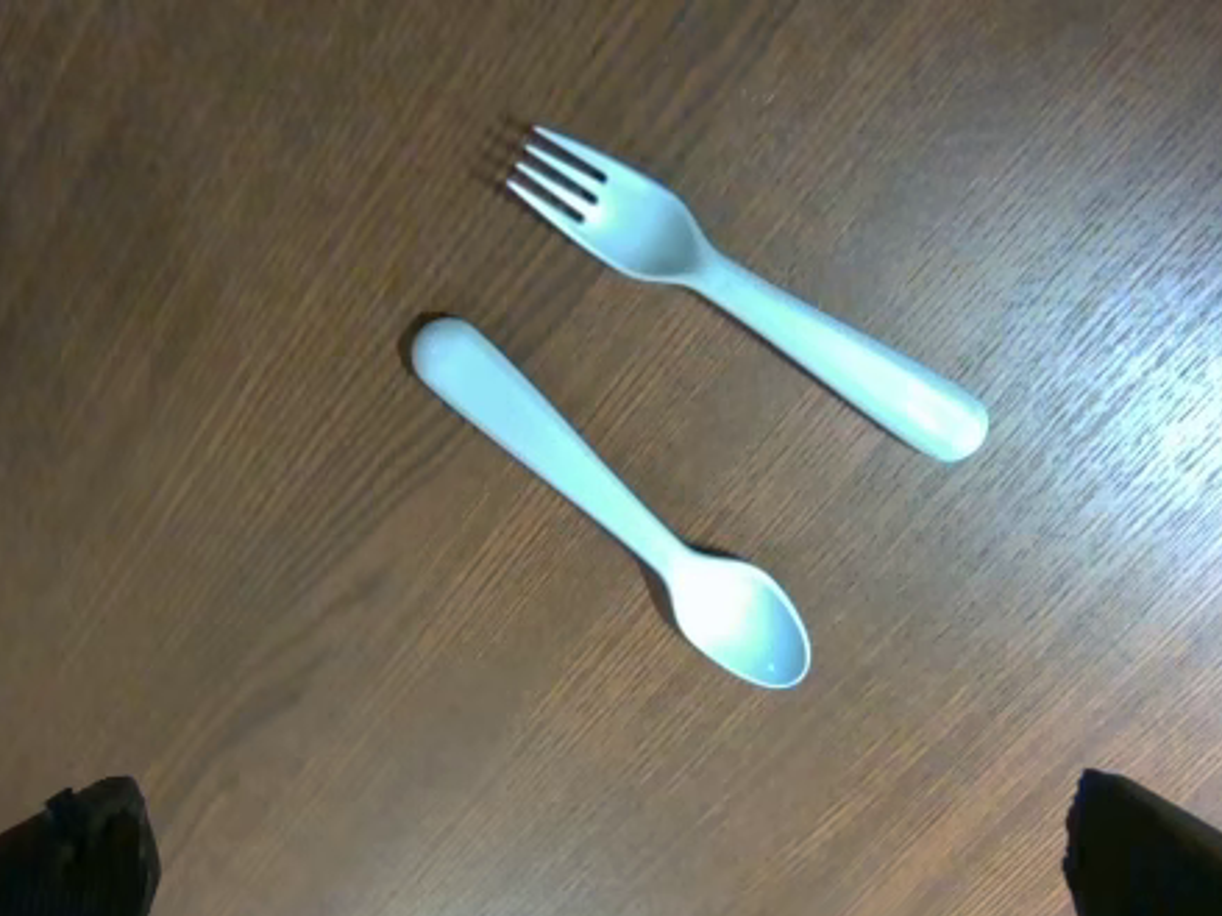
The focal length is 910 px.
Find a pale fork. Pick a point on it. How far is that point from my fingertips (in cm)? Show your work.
Where the fingertips would meet: pixel (585, 829), depth ≈ 9.5 cm
Pale fork: pixel (611, 207), depth ≈ 25.0 cm
Ahead = object depth − fingertip depth = 25.0 − 9.5 = 15.5 cm
Right of the fingertips ≈ 0.7 cm
Down from the fingertips ≈ -11.5 cm
Total distance = √(ahead² + right² + down²) = √(15.5² + 0.7² + (-11.5)²) = 19.3 cm
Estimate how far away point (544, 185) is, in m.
0.249
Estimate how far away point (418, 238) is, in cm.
25.6
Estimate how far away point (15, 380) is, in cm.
26.9
